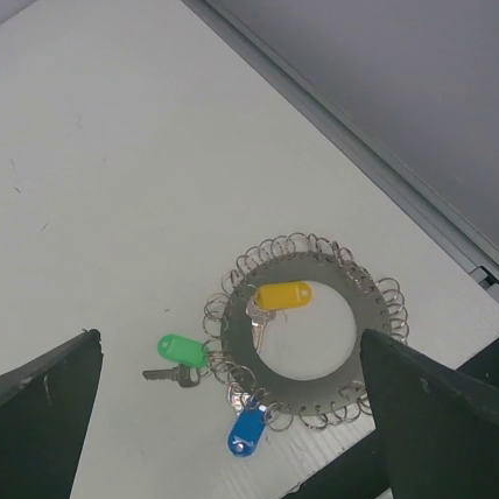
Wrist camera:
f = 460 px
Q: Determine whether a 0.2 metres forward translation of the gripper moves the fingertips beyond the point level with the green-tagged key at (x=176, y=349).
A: Yep.
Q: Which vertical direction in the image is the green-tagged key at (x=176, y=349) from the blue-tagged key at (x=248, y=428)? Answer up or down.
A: up
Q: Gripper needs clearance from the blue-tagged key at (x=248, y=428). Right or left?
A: left
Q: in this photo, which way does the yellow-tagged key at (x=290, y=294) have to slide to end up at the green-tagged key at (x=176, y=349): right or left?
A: left
